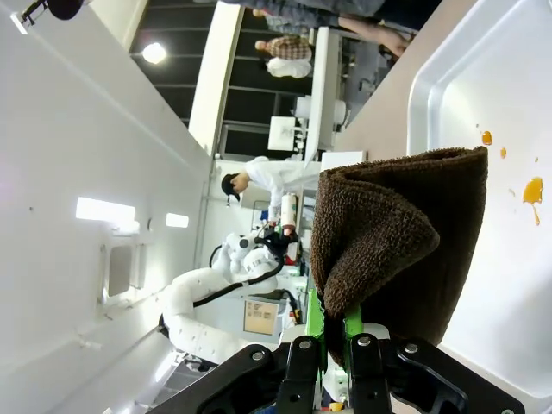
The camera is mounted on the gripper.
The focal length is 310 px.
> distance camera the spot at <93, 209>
Around 244.4 cm.
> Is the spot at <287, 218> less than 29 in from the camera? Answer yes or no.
No
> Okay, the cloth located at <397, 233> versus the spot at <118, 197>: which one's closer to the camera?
The cloth located at <397, 233> is closer to the camera.
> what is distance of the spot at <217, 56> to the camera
I'd estimate 628.2 cm.
